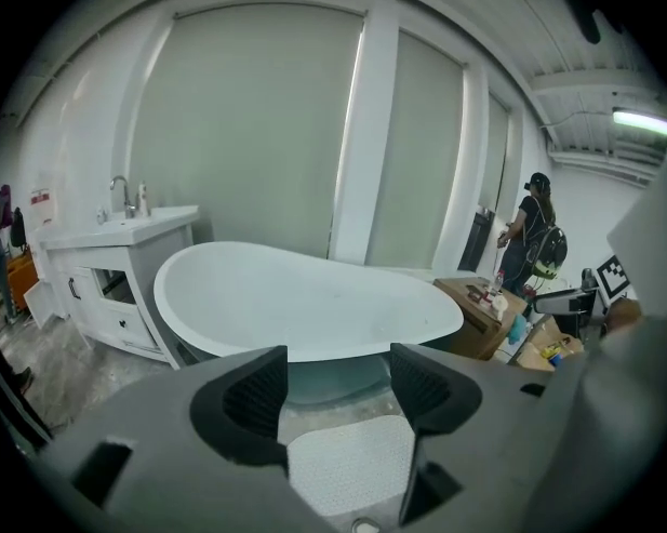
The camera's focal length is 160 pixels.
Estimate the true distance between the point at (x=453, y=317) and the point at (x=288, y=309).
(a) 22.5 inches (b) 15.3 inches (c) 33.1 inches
(c) 33.1 inches
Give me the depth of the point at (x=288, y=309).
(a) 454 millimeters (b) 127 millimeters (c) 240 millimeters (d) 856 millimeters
(d) 856 millimeters
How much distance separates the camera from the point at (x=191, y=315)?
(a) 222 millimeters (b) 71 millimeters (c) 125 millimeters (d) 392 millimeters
(d) 392 millimeters
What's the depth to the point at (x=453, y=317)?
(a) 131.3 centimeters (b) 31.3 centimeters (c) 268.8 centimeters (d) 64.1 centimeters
(d) 64.1 centimeters
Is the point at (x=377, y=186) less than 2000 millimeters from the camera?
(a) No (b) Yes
(b) Yes
